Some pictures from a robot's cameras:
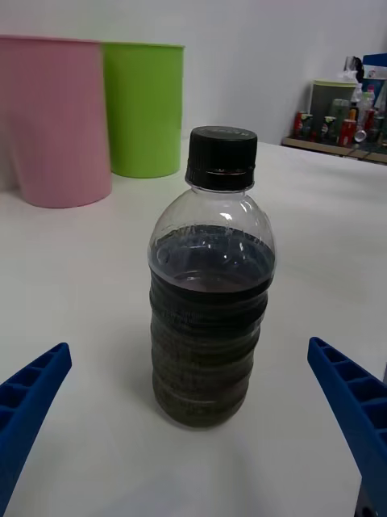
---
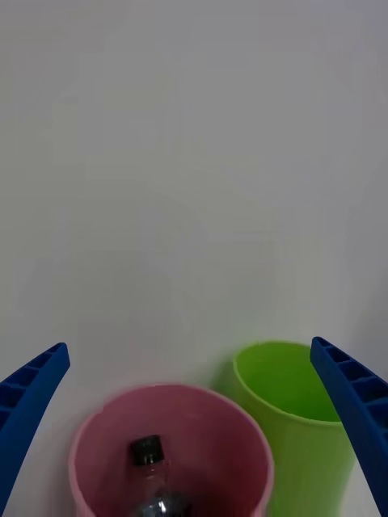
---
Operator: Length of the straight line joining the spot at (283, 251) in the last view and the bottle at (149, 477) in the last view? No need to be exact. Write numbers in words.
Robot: Thirteen inches
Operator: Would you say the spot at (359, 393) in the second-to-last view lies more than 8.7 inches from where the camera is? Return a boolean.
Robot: False
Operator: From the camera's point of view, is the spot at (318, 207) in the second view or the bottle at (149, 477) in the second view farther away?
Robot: The spot at (318, 207) in the second view
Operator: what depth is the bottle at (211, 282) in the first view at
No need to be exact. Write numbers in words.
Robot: Six inches
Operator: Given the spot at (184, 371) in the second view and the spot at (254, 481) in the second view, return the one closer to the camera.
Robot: The spot at (254, 481) in the second view
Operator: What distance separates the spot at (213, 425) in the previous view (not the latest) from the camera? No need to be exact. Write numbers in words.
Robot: Eight inches
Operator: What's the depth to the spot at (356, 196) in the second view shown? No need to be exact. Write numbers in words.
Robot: Twenty-two inches
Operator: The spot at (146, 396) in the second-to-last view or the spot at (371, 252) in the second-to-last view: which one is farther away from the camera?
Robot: The spot at (371, 252) in the second-to-last view
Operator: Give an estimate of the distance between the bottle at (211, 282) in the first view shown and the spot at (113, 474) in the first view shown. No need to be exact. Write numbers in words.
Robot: Five inches
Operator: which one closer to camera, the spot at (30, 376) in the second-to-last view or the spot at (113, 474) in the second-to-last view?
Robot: The spot at (30, 376) in the second-to-last view
